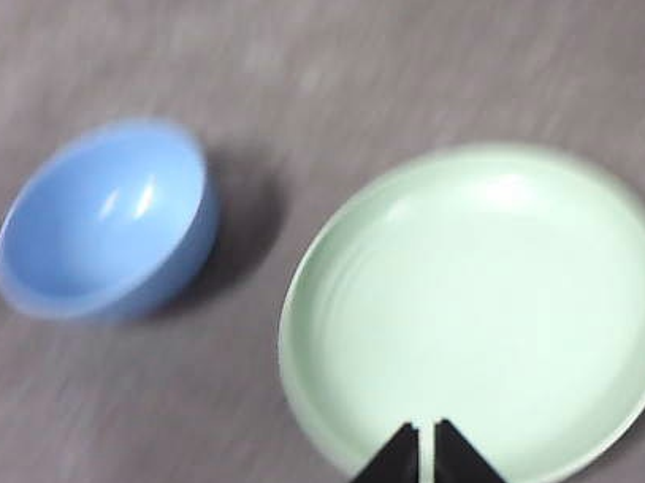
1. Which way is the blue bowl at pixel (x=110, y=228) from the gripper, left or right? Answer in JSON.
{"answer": "left"}
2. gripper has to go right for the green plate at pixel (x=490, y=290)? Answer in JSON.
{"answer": true}
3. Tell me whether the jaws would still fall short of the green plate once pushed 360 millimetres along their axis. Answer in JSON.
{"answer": false}
